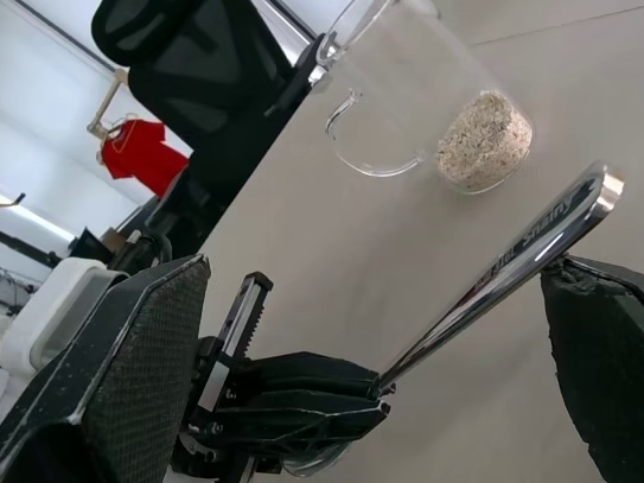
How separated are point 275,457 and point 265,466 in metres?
0.011

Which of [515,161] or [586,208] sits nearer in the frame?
[586,208]

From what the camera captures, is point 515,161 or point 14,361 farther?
point 515,161

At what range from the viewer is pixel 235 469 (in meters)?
0.171

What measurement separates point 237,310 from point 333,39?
148 mm

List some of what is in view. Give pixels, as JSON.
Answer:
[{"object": "glass mug", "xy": [406, 82]}]

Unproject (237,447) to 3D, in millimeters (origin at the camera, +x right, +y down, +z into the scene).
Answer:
(-30, 74, 169)

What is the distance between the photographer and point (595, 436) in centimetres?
7.7

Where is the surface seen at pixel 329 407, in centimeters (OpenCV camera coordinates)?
(0.2, 5.3, 15.1)

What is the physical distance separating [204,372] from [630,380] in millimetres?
147

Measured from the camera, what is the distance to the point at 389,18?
0.722ft

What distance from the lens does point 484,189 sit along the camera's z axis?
10.37 inches

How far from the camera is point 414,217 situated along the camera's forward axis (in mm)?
300

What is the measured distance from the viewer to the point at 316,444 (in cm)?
15.5

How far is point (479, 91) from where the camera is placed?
256 mm

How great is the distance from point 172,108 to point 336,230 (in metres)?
0.962

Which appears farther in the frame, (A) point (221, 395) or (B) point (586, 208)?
(A) point (221, 395)

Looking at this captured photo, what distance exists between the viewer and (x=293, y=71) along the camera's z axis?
1009 millimetres
